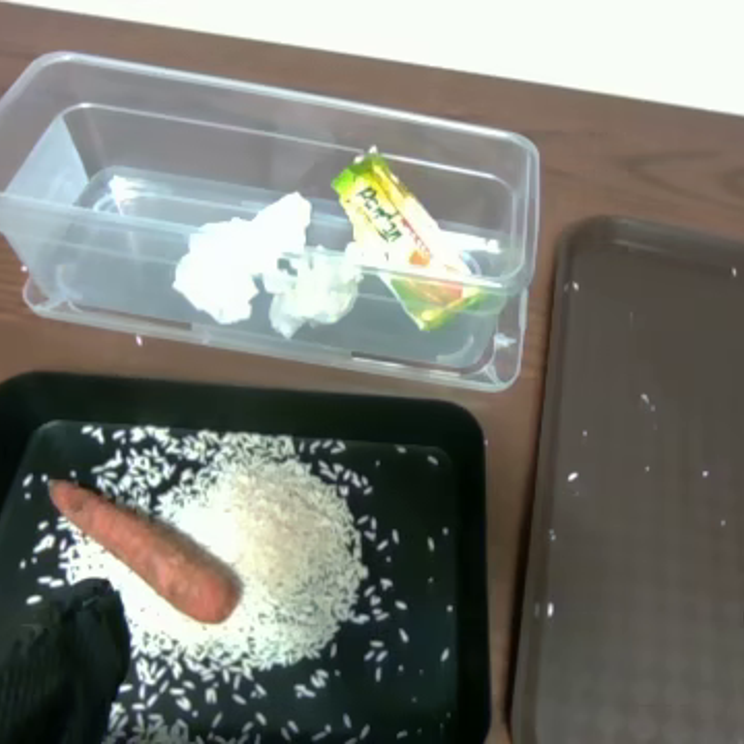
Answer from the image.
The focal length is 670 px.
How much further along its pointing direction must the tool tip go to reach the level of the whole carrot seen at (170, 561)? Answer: 19cm
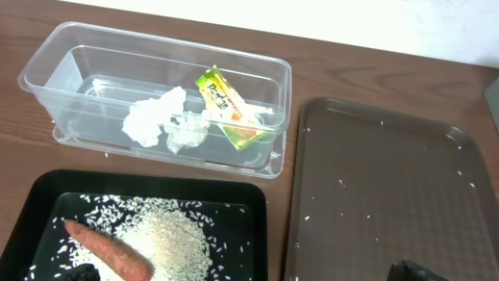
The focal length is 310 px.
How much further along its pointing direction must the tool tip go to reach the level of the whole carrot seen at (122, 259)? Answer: 19cm
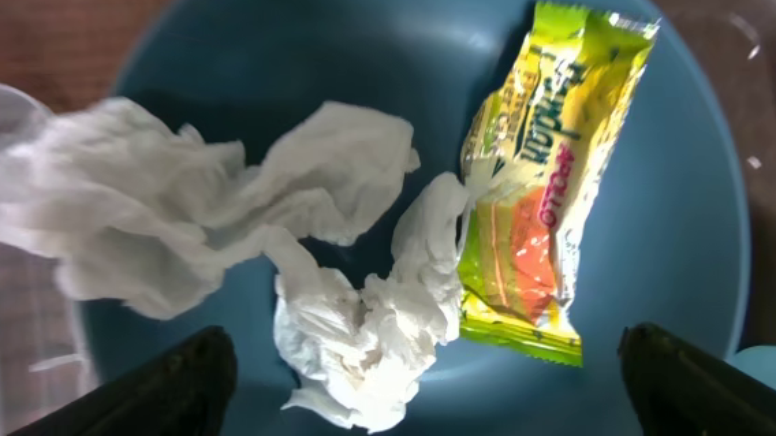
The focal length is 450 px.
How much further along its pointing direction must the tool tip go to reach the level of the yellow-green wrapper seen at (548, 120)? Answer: 9cm
